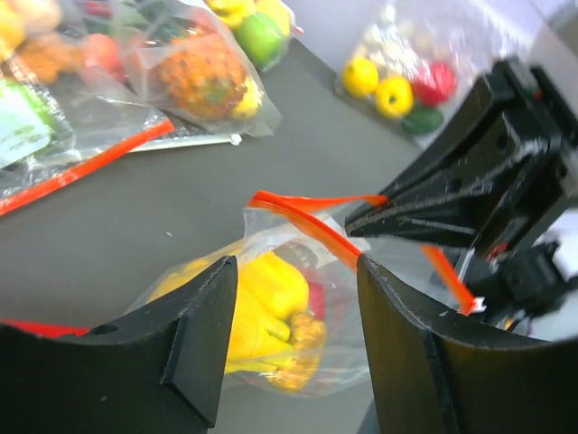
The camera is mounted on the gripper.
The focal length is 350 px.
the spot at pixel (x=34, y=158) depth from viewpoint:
35 cm
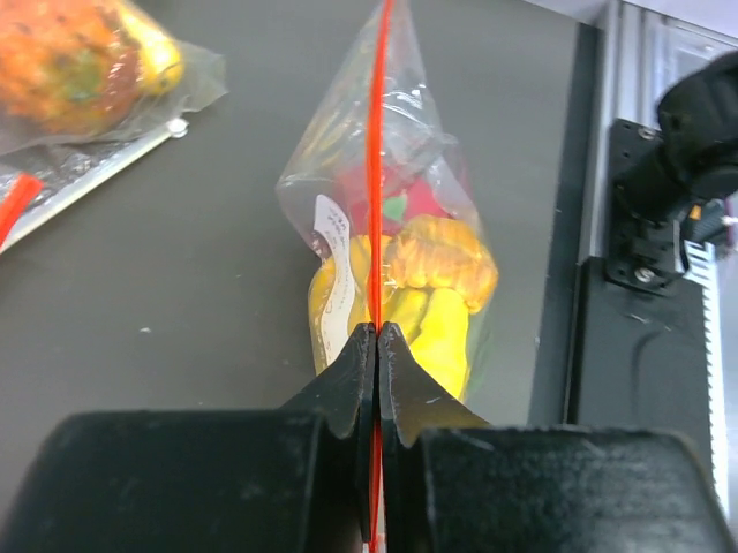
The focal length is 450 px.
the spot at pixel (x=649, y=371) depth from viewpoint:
38 cm
